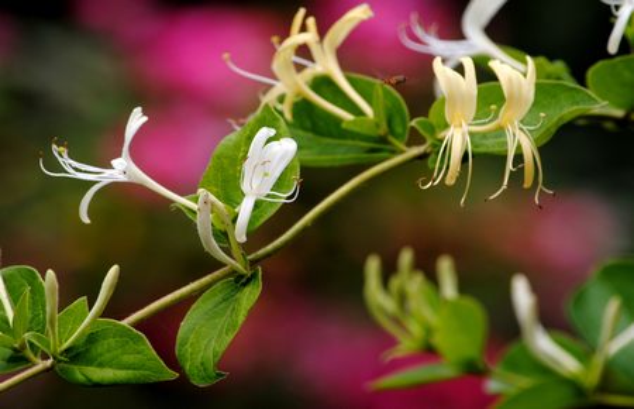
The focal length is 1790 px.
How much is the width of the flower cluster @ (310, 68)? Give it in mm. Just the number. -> 40
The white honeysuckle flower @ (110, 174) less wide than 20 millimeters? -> No.
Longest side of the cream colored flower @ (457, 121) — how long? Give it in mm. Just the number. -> 37
